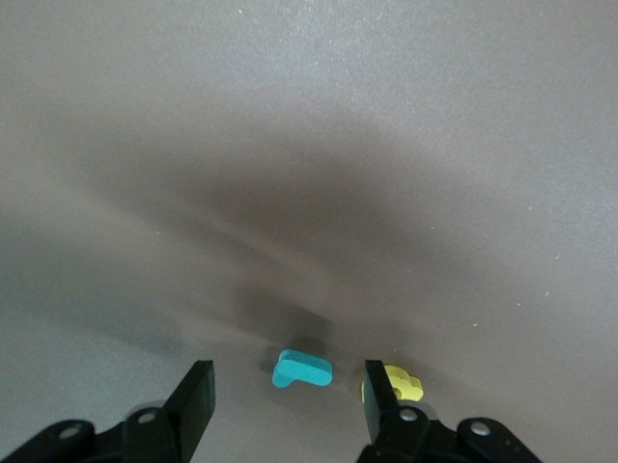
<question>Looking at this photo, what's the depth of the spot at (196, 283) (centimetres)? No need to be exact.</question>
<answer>16 cm.</answer>
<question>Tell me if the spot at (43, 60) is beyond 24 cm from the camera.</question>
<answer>No.</answer>
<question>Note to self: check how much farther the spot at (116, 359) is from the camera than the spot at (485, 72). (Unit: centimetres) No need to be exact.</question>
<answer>4 cm.</answer>
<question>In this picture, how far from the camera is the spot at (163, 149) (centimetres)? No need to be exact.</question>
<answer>14 cm.</answer>
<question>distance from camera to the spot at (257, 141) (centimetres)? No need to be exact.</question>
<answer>14 cm.</answer>
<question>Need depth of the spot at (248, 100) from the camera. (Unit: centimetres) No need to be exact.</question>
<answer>14 cm.</answer>
